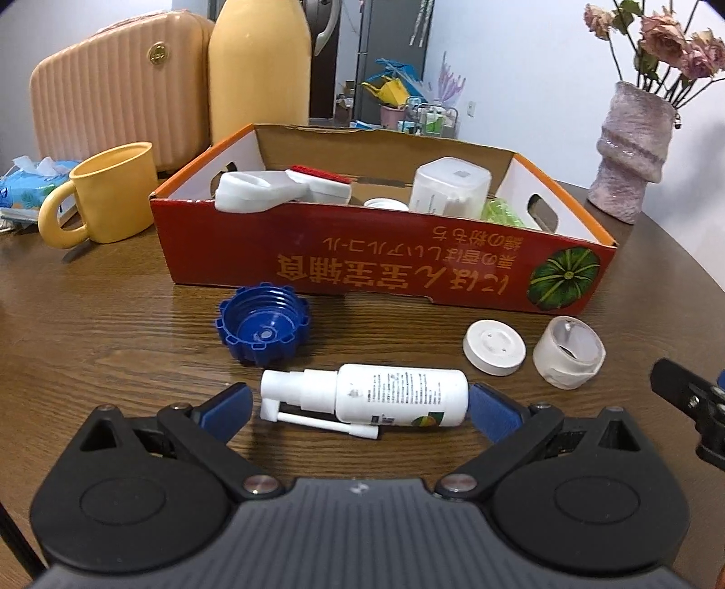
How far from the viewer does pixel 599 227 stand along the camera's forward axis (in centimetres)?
21.3

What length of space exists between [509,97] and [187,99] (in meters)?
1.343

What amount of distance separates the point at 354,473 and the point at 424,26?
122.44 inches

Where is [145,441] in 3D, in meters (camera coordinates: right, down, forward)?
(-0.065, 0.041, 0.080)

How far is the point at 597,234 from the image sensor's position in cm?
21.4

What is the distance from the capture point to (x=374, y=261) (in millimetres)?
208

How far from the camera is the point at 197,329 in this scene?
198mm

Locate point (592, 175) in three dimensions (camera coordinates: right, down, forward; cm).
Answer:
(66.5, -36.4, 75.7)

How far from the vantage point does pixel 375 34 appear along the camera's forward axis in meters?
2.137

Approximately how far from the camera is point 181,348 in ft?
0.609

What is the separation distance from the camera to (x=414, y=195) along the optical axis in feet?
0.695

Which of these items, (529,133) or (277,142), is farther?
(529,133)

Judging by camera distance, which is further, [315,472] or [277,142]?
[277,142]

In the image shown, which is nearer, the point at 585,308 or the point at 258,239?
the point at 258,239

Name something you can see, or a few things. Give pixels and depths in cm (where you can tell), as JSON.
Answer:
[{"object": "white spray bottle", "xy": [380, 398], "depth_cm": 14.3}, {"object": "translucent white cap", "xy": [567, 357], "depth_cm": 17.2}, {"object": "peach ribbed case", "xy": [116, 91], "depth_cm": 29.0}, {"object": "flat white lid", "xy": [493, 346], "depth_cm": 19.6}, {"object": "blue ribbed cap", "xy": [263, 323], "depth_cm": 19.9}, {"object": "tissue pack", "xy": [23, 186]}]

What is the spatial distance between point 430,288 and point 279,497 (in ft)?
0.607

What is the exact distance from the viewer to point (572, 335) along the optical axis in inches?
7.85

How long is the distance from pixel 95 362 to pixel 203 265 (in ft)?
0.332
